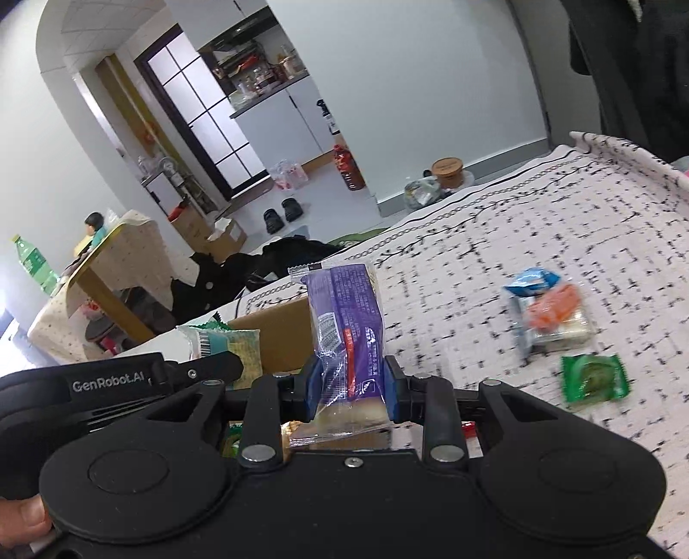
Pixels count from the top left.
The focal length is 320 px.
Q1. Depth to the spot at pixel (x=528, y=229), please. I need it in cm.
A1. Approximately 35.9 cm.

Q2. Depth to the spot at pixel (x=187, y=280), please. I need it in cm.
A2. Approximately 109.4 cm.

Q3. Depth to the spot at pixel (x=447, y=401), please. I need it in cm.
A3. Approximately 8.0 cm.

